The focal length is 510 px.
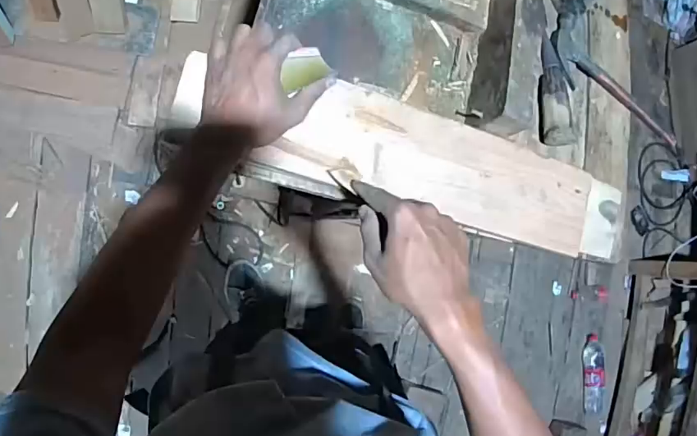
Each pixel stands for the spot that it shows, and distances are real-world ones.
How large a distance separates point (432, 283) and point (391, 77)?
0.304 meters

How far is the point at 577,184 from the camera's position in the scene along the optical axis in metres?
0.644

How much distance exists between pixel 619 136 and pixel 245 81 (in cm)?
59.6

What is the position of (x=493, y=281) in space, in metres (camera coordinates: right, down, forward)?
(0.460, 0.204, 1.550)

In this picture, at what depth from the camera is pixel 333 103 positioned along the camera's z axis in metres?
0.559

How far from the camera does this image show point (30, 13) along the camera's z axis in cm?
106.1

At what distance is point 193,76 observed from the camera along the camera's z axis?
1.745 feet

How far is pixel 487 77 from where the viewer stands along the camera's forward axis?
1.990 ft

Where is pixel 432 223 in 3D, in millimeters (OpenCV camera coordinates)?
(76, 6, 457)

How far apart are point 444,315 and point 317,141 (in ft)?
0.802

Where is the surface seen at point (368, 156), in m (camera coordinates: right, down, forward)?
(0.022, -0.069, 0.566)

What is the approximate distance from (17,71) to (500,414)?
1.383m

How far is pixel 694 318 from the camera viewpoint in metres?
1.598

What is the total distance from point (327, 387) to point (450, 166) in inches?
11.34

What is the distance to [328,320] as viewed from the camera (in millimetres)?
1382

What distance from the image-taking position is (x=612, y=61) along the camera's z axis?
0.743 metres

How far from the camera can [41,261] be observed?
1220mm
